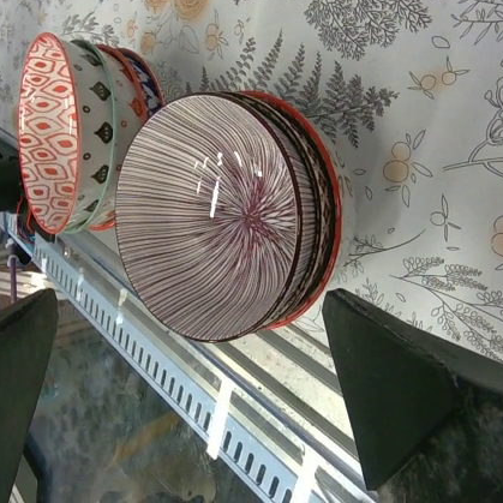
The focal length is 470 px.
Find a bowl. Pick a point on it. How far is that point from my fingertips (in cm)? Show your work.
Where the fingertips would meet: pixel (191, 279), depth ≈ 14.9 cm
Bowl: pixel (207, 229), depth ≈ 26.5 cm
Forward = object depth - fingertip depth = 26.5 - 14.9 = 11.6 cm
Right of the fingertips ≈ 0.8 cm
Down from the fingertips ≈ -1.3 cm
Total distance = √(forward² + right² + down²) = √(11.6² + 0.8² + (-1.3)²) = 11.7 cm
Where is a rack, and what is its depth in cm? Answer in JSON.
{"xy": [259, 395], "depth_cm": 31.6}
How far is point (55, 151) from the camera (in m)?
0.336
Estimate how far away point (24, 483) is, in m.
0.603
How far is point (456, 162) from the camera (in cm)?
21.2
